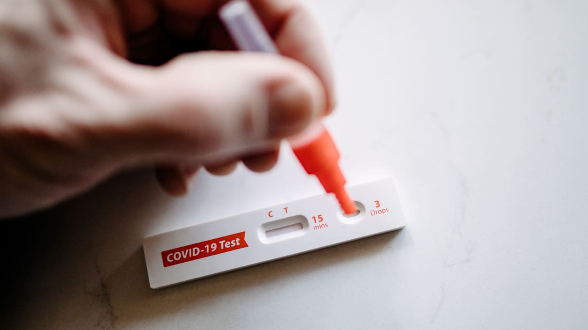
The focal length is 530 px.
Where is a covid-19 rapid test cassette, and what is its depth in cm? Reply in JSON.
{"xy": [270, 234], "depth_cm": 15.1}
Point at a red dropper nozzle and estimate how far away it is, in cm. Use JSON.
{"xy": [326, 168], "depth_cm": 12.1}
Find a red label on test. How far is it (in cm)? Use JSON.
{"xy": [204, 249], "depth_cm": 14.8}
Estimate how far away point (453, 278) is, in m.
0.149
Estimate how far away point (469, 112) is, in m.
0.158
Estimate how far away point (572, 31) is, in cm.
16.2
